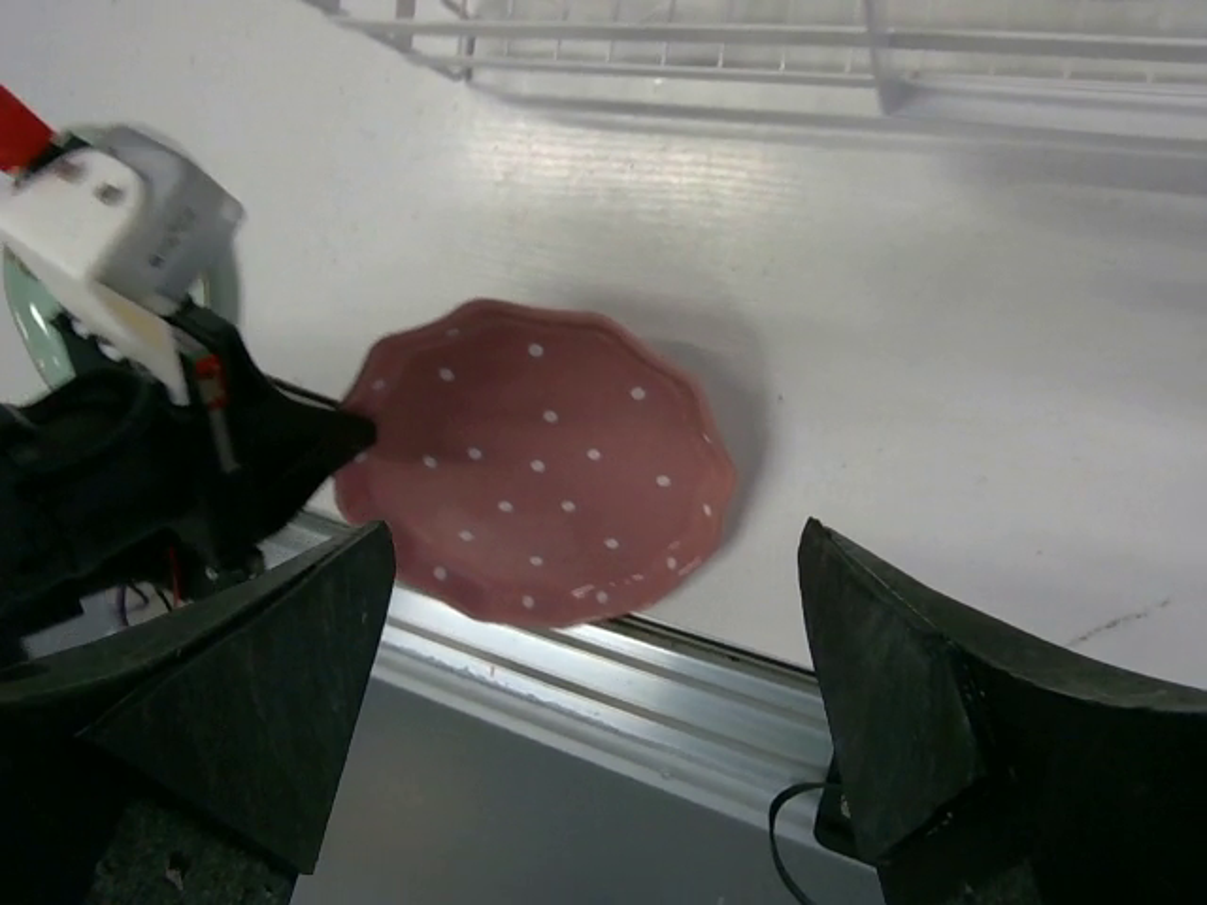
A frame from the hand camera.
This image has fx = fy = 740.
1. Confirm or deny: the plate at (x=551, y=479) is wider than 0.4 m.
no
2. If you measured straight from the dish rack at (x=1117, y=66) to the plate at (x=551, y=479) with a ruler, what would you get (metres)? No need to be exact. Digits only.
0.30
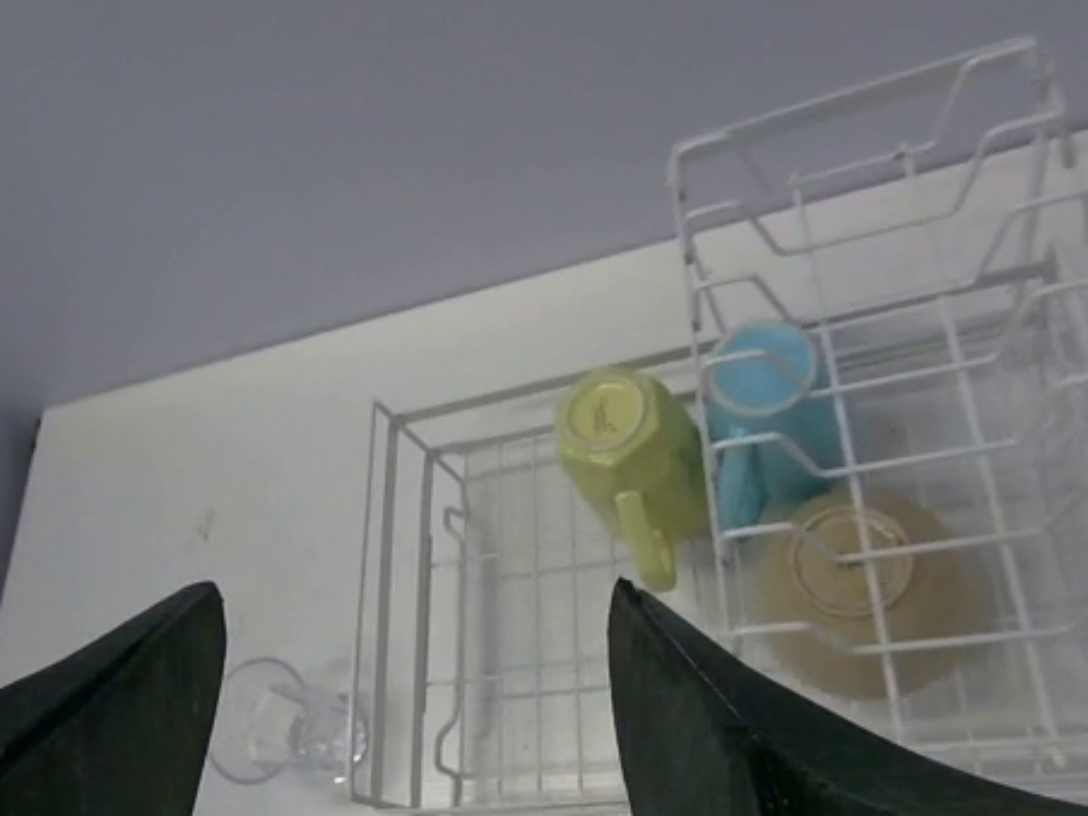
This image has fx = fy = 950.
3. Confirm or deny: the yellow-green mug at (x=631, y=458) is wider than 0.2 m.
no
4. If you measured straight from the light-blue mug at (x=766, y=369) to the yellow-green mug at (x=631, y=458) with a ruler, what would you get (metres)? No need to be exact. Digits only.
0.08
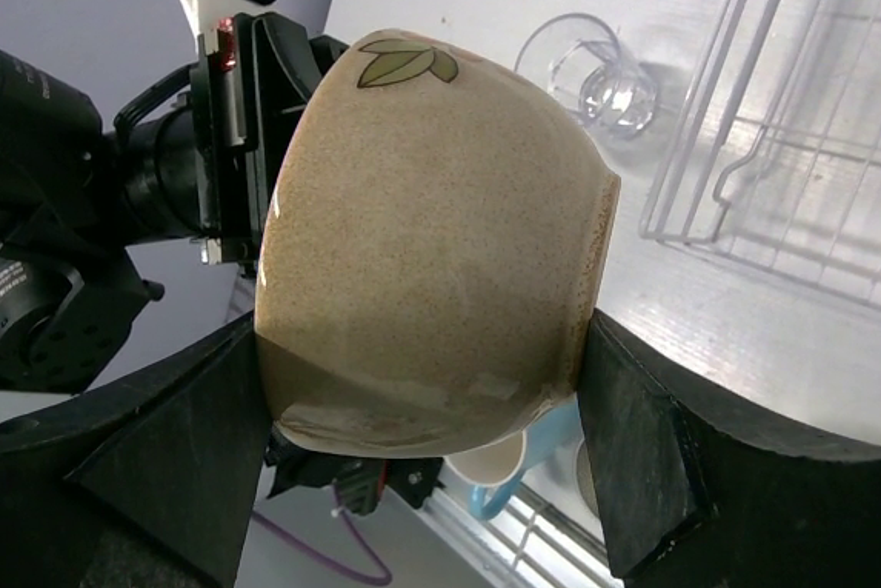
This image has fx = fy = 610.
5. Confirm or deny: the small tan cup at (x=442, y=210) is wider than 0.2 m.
no
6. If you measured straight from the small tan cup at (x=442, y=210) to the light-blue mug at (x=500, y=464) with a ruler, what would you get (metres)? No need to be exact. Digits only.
0.37
